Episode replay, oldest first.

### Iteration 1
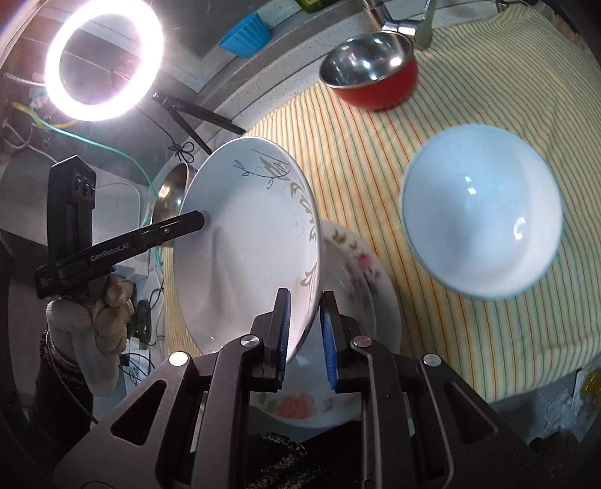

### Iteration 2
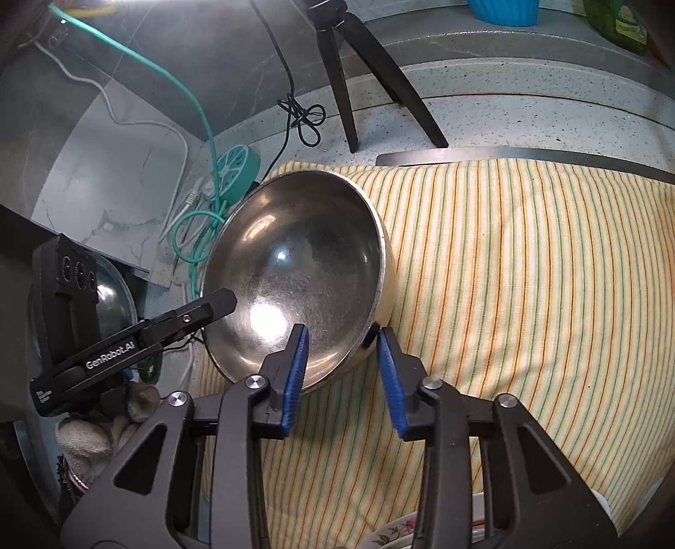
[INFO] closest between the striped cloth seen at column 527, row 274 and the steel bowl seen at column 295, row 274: The striped cloth.
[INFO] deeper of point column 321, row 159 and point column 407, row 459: Point column 321, row 159.
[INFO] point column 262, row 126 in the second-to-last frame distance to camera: 34 centimetres.
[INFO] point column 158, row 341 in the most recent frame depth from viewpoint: 11 centimetres.
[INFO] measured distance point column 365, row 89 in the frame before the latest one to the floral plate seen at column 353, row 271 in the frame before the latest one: 16 centimetres.
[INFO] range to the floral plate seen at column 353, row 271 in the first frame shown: 16 centimetres.
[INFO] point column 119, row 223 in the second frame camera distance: 33 centimetres.
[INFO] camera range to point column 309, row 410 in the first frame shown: 16 centimetres.
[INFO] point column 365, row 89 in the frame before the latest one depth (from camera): 17 centimetres.
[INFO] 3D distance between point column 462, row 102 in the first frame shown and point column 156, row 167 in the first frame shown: 74 centimetres.
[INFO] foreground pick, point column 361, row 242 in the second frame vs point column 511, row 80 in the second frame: Point column 361, row 242 in the second frame.
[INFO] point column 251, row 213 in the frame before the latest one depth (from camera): 18 centimetres.
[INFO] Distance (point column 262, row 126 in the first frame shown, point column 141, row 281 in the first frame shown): 62 centimetres.
